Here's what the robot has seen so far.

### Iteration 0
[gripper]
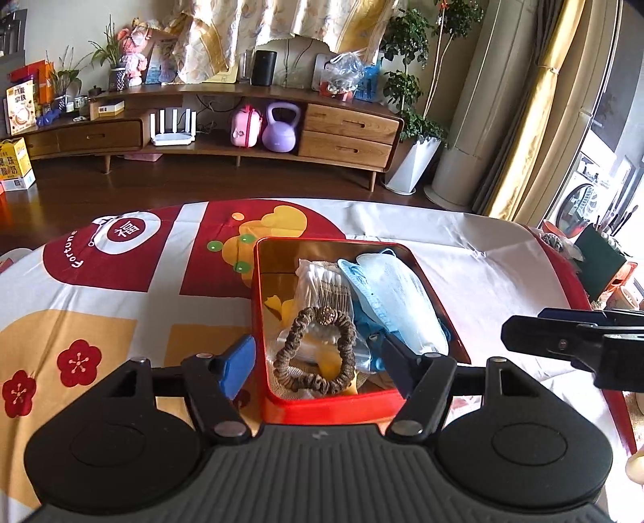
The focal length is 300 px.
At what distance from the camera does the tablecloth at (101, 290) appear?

27.9cm from the camera.

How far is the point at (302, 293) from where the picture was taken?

25.0cm or so.

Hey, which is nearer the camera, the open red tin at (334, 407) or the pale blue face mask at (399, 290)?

The open red tin is closer.

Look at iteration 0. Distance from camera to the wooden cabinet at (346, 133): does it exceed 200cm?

nope

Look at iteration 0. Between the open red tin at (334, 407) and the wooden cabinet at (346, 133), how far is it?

roughly 146.4cm


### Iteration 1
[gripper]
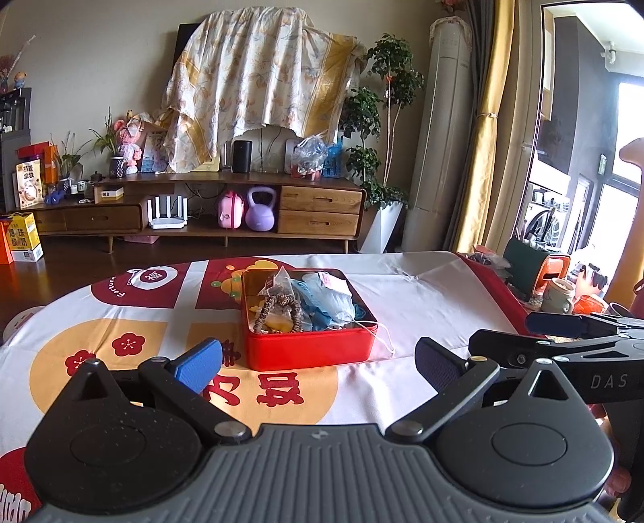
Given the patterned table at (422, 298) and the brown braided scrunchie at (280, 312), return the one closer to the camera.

It looks like the brown braided scrunchie is nearer.

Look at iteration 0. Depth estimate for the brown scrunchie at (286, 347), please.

Roughly 21.7cm.

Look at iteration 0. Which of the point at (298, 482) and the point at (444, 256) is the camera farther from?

It's the point at (444, 256).

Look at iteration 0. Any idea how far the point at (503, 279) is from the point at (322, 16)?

The distance is about 148.5cm.

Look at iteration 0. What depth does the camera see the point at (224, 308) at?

Somewhere near 30.5cm.

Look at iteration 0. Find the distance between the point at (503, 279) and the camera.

Maybe 45.0cm.

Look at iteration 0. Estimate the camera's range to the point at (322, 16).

About 112.4cm from the camera.

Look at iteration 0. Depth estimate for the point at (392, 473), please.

4.6cm or so.

